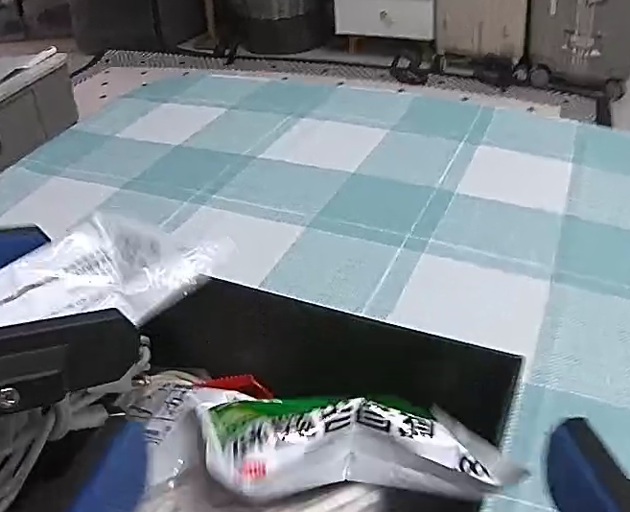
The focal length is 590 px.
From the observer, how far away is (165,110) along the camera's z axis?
0.518 m

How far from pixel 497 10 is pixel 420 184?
59.93 inches

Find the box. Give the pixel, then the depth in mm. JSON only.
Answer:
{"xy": [320, 348], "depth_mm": 187}

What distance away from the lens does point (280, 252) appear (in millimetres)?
331

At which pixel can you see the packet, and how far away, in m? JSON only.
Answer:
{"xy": [349, 439], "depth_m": 0.123}

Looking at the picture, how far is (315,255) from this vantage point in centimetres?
32.8

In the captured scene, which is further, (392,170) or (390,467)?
(392,170)

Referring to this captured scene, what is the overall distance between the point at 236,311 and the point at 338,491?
0.089 m

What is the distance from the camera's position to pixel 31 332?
4.51 inches

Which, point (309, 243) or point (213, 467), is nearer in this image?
point (213, 467)

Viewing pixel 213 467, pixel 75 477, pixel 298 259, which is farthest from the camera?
pixel 298 259

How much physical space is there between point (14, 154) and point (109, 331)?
100.8 centimetres

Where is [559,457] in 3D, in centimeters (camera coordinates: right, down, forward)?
(4.4, 3.7, 9.6)

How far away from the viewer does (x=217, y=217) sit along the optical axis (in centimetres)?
36.4

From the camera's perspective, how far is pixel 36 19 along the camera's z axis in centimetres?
253.2

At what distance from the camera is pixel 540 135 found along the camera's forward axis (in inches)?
17.39

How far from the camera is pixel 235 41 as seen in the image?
2.111 m

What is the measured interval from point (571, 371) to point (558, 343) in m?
0.018

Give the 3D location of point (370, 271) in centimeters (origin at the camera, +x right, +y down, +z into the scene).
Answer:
(3.0, 0.8, 31.2)
